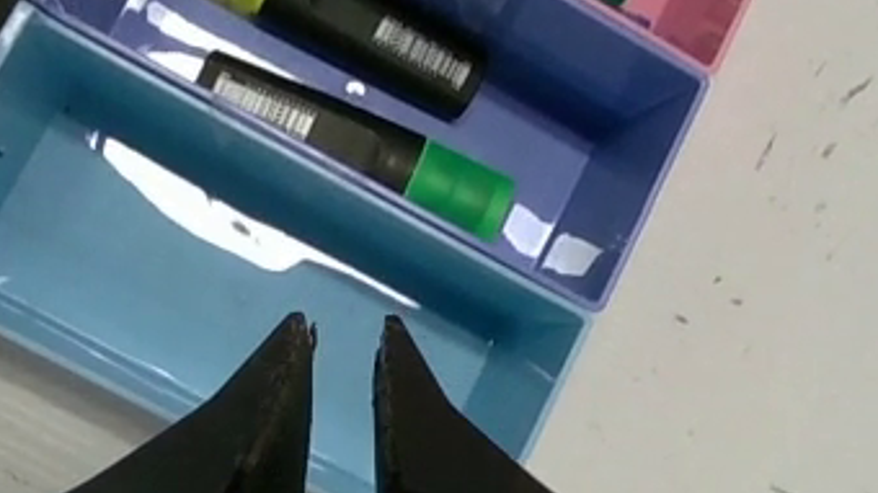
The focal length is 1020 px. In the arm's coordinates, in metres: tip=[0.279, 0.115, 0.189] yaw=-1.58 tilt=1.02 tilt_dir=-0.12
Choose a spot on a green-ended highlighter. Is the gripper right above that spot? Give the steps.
Green-ended highlighter: at (440, 179)
Spot straight below the gripper: (268, 344)
Offset right in the image ≈ 0.051 m
Offset up in the image ≈ 0.051 m
Image right, in the arm's axes = (cos(yaw), sin(yaw)) = (cos(-1.58), sin(-1.58)) = (-0.009, -1.000)
Image up, in the arm's axes = (-sin(yaw), cos(yaw)) = (1.000, -0.009)
Move = offset right × image right + offset up × image up = 0.051 × (-0.009, -1.000) + 0.051 × (1.000, -0.009) = (0.051, -0.051) m
Target = tip + move = (0.279, 0.115) + (0.051, -0.051) = (0.330, 0.064) m
Length of the move = √(0.051² + (-0.051)²) = 0.072 m
Lined up (within 0.02 m)? 0.072 ≥ 0.02, so no
